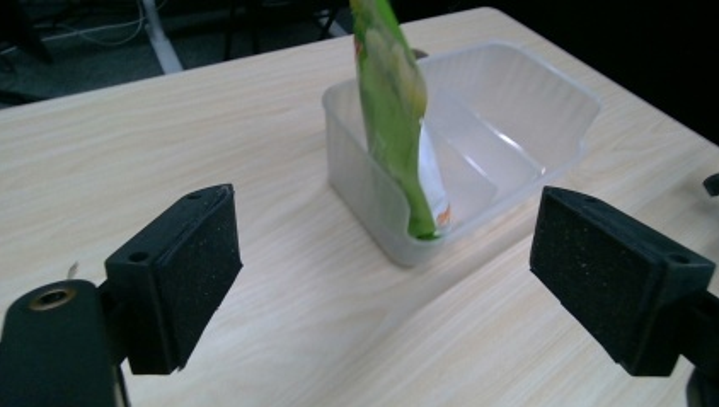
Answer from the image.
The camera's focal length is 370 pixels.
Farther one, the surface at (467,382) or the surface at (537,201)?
The surface at (537,201).
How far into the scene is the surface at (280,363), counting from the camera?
Approx. 9.9 in.
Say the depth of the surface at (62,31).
Approx. 60.4 in.
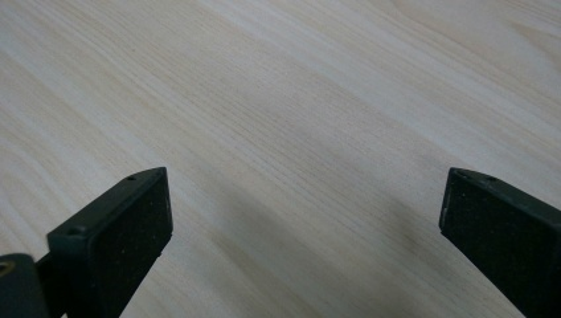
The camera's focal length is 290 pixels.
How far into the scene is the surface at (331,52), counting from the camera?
Approx. 5.3 in.
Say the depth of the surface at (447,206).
Approx. 3.4 in.
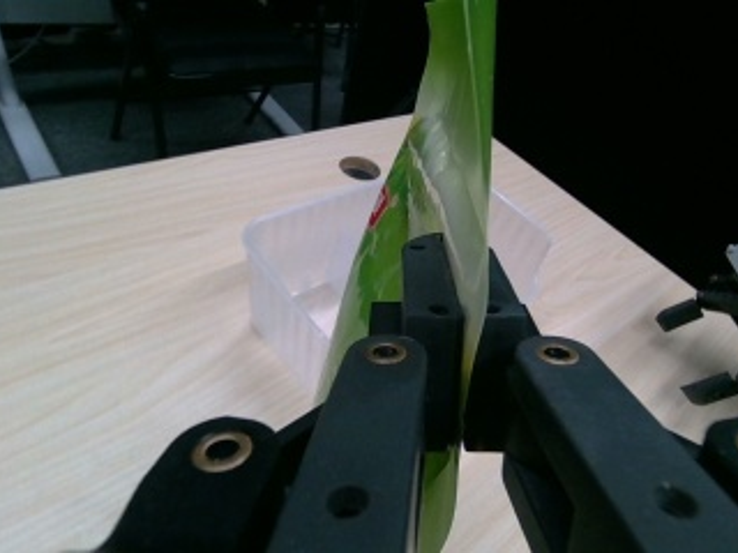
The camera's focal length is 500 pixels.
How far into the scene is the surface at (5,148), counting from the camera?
Approx. 56.7 in.
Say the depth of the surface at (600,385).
Approx. 2.6 in.
